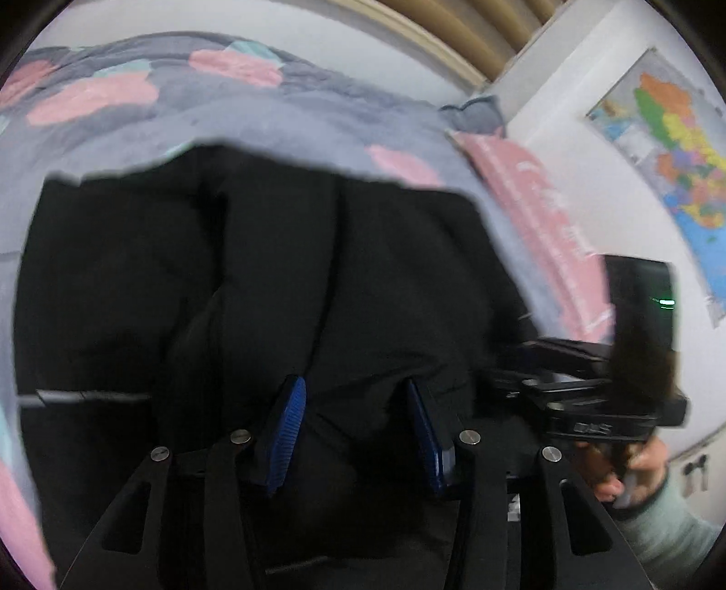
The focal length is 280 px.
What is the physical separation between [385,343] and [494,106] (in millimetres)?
1043

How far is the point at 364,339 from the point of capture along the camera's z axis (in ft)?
0.445

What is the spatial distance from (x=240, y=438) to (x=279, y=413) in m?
0.016

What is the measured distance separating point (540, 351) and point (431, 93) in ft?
3.201

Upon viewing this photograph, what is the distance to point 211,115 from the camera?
28.5 centimetres

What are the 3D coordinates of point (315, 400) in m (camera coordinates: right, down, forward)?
(-0.021, 0.046, 0.117)

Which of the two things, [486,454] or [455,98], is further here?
[455,98]

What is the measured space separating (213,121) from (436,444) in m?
0.403

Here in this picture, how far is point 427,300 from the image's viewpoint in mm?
164

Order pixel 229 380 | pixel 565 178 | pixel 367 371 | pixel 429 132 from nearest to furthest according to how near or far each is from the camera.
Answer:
pixel 229 380
pixel 367 371
pixel 429 132
pixel 565 178

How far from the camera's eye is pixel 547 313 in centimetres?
46.0

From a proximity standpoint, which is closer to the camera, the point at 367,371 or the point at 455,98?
the point at 367,371

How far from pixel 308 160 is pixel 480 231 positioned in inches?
8.96

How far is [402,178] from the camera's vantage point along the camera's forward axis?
1.448 ft

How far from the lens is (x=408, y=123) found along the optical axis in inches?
26.05

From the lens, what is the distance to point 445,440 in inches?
2.81

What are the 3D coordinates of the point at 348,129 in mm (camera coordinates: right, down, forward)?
(-26, -306, 457)

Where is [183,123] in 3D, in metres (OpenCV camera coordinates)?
(-0.221, -0.217, 0.251)

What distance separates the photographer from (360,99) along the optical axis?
58.7 cm

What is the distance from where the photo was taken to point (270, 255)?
13.8 centimetres

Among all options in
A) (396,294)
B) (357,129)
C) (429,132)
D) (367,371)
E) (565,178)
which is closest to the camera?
(367,371)

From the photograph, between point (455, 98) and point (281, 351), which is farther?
point (455, 98)

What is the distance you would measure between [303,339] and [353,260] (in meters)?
0.052
